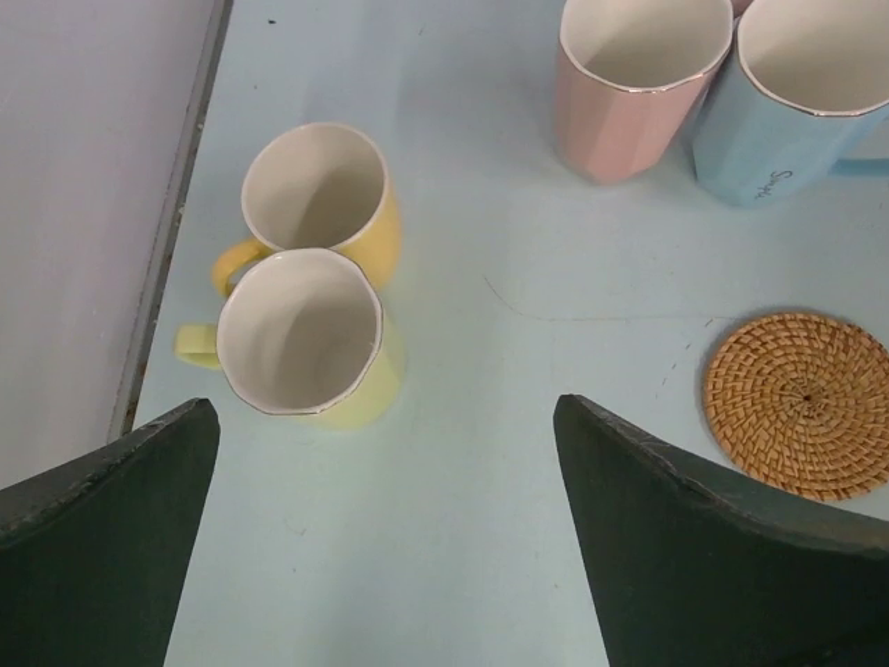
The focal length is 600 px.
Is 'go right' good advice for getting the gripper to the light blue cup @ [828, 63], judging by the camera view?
Yes.

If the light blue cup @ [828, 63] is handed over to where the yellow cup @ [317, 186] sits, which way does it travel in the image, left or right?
Left.

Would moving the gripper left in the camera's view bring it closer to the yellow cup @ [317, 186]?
Yes.

